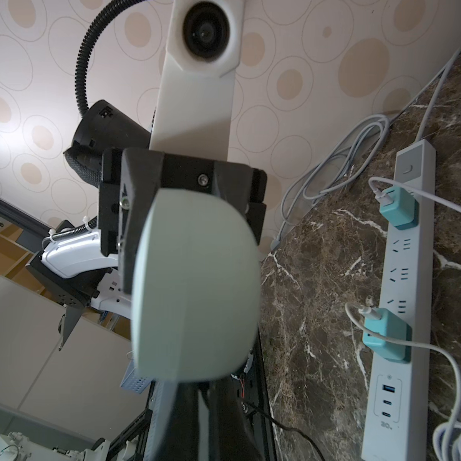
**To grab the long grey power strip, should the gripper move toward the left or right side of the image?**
right

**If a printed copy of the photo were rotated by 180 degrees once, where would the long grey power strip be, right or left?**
left

